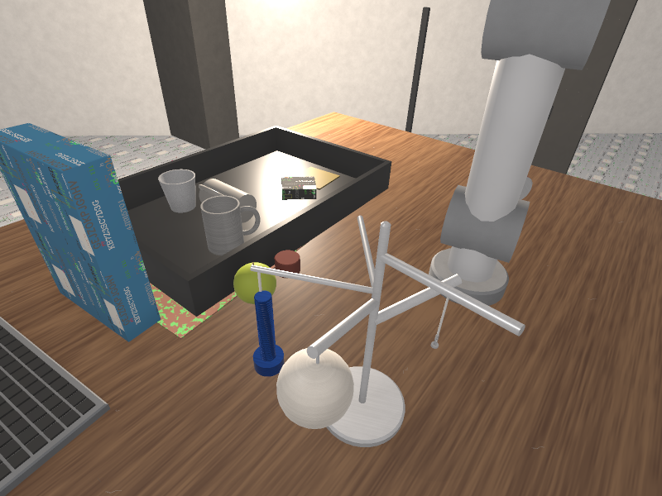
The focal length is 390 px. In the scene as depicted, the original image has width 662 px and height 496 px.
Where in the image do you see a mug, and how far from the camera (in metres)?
(225, 224), 0.724 metres

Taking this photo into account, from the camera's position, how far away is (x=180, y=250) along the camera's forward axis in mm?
773

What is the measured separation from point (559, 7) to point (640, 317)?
1.760 feet

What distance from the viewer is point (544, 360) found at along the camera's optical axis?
58.7cm

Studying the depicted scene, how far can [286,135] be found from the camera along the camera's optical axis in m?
1.150

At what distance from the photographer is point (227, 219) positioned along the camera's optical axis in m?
0.720

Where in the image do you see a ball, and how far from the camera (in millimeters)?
(314, 388), 308 millimeters

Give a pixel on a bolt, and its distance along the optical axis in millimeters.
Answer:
[267,352], 474 millimeters

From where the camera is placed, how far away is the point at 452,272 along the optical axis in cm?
69.4

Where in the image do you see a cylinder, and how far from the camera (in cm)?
(288, 261), 71.0 cm

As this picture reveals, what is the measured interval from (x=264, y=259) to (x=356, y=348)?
0.241m

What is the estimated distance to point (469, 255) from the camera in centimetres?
65.1

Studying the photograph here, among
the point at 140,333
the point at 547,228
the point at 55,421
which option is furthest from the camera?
the point at 547,228

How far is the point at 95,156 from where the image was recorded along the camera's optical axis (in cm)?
45.9

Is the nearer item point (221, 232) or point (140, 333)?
point (140, 333)

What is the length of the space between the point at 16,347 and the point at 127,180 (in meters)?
0.420

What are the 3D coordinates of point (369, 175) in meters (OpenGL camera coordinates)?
(0.090, 0.169, -0.918)

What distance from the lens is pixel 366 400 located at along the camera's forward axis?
507 mm

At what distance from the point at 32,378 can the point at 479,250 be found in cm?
66.0

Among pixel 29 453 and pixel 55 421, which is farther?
pixel 55 421

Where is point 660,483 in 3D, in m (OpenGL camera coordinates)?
(0.376, -0.269, -0.449)
